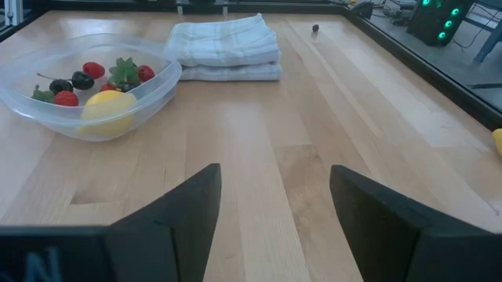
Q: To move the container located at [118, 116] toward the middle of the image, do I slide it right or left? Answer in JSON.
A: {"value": "right"}
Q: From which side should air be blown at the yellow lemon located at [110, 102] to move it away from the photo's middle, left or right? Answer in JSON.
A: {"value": "right"}
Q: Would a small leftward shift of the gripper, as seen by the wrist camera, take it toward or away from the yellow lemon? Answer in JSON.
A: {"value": "toward"}
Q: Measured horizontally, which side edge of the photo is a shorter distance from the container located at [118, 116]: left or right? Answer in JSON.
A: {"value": "left"}
